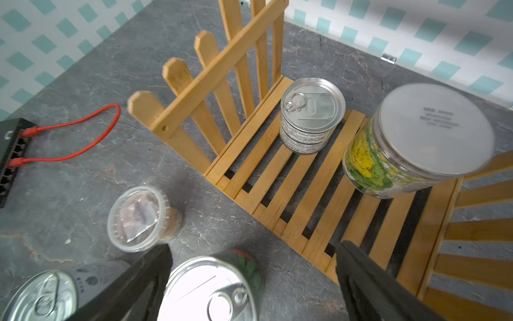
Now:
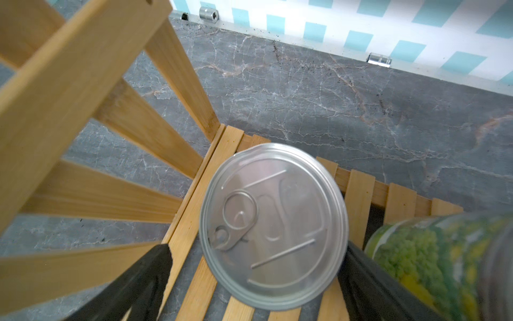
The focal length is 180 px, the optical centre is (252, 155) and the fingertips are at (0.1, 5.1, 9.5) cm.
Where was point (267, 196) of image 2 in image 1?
[312, 99]
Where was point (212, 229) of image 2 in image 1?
[285, 102]
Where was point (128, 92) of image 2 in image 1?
[264, 36]
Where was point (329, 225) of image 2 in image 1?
[335, 115]
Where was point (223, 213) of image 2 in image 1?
[292, 98]
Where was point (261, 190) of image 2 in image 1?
[310, 96]
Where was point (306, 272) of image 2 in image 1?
[321, 126]
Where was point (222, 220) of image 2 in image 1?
[290, 100]
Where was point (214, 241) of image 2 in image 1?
[285, 106]
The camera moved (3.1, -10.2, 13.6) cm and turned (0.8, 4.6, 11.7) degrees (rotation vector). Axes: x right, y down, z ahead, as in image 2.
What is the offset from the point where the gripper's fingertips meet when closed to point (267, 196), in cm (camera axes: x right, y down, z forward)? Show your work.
In image 1: (312, 99)
Lens distortion: small, but non-square pixels can throw off triangulation
Estimated depth ≈ 9.8 cm
Right of the camera = (x - centre x) · depth / focal length = (267 - 252) · 9.8 / 180 = 0.8 cm
Down from the camera = (y - centre y) · depth / focal length = (196 - 155) · 9.8 / 180 = 2.2 cm
From the fingertips = (right, down, depth) - fingertips = (0.8, 2.2, 9.8) - (0.1, 5.1, 9.5) = (0.7, -2.9, 0.3) cm
Would closing now pinch that exact spot? no
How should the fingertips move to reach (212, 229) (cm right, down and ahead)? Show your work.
In image 1: (285, 102)
Lens distortion: small, but non-square pixels can throw off triangulation
Estimated depth ≈ 9.4 cm
Right of the camera ≈ -2.1 cm
Down from the camera ≈ 3.6 cm
From the fingertips = (right, down, depth) - fingertips = (-2.1, 3.6, 9.4) - (0.1, 5.1, 9.5) = (-2.2, -1.5, -0.1) cm
Would closing now pinch that exact spot? maybe
